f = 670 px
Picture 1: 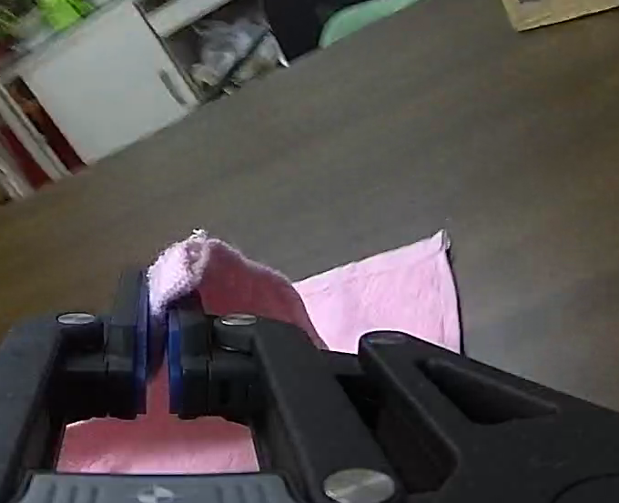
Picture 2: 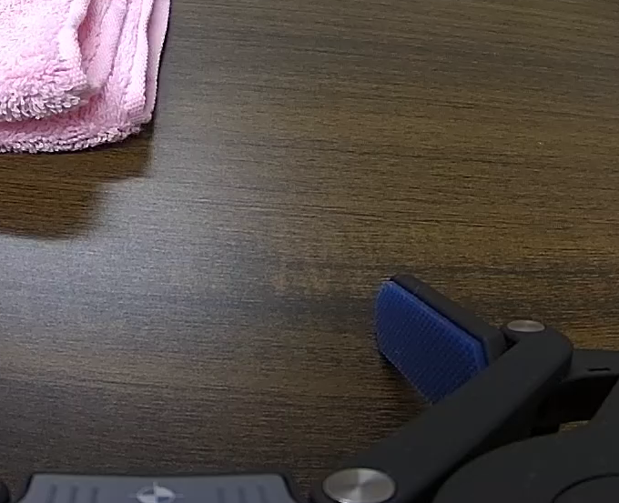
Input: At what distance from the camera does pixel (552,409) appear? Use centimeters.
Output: around 9.0 centimetres
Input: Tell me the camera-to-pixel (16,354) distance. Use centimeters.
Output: around 13.7 centimetres
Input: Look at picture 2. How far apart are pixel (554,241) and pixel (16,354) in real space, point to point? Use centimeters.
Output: around 14.4 centimetres
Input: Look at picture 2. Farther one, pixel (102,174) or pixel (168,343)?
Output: pixel (102,174)
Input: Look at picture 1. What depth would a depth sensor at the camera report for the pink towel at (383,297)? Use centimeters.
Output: around 34.2 centimetres
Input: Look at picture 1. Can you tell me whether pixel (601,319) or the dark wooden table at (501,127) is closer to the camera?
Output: pixel (601,319)
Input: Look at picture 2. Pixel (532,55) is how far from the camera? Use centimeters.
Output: around 25.4 centimetres
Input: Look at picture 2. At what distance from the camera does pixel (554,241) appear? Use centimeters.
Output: around 18.6 centimetres
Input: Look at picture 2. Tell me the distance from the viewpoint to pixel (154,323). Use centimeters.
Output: around 14.9 centimetres
